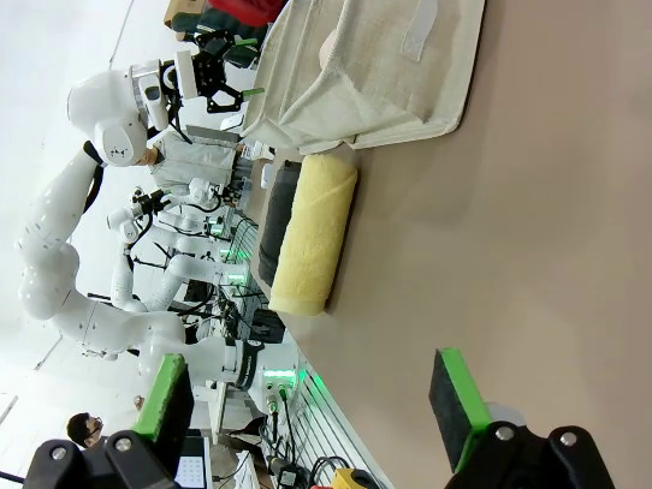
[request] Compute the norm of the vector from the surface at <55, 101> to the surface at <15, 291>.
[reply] 205.8 centimeters
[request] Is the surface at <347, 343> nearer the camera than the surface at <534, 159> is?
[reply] no
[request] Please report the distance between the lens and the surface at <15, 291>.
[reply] 382.1 centimeters
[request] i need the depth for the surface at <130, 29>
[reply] 396.3 centimeters
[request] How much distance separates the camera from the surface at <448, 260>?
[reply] 35.8 centimeters
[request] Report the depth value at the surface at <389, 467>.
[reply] 36.4 centimeters
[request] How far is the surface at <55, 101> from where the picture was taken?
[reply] 375.0 centimeters
